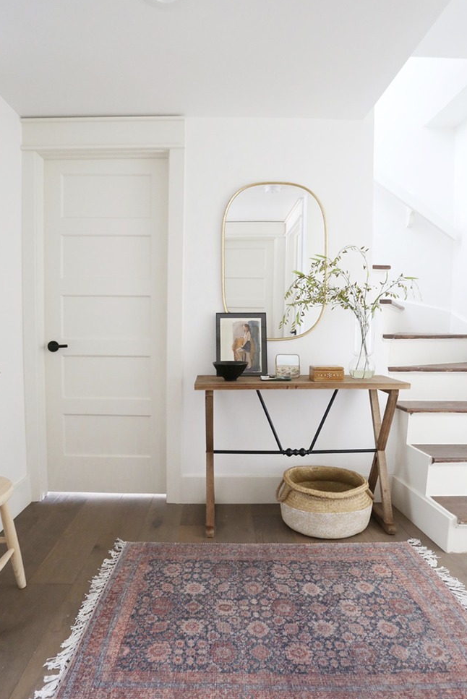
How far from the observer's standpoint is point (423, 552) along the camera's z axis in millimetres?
2160

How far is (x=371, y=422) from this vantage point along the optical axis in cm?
280

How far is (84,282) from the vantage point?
2.74 meters

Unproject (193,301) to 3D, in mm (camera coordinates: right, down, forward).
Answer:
(-242, -285, 2684)

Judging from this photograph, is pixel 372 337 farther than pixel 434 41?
Yes

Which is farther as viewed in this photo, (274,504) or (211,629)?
(274,504)

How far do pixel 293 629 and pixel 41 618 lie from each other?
0.92m

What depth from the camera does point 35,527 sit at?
2.39 m

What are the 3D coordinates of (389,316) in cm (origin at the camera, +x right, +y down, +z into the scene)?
(126, -26, 370)

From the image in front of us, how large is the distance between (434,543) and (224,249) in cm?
192

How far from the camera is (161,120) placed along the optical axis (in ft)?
8.49

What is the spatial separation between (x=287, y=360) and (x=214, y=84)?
149 cm

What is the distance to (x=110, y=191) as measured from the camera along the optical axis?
2.73m

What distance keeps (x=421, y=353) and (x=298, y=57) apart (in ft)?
6.94

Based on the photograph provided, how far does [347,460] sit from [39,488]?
1.92 m

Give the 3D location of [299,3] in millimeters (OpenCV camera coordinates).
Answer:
(249, -1309, 1735)

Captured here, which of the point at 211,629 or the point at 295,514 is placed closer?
the point at 211,629

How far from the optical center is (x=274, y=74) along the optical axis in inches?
87.6

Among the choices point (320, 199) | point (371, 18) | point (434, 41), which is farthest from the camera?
point (320, 199)

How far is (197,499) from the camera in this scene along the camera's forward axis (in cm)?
274

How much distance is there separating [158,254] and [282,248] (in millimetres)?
748

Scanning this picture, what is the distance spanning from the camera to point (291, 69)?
2.18 metres

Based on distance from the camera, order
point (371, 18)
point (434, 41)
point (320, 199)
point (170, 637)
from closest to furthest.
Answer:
point (170, 637)
point (371, 18)
point (434, 41)
point (320, 199)
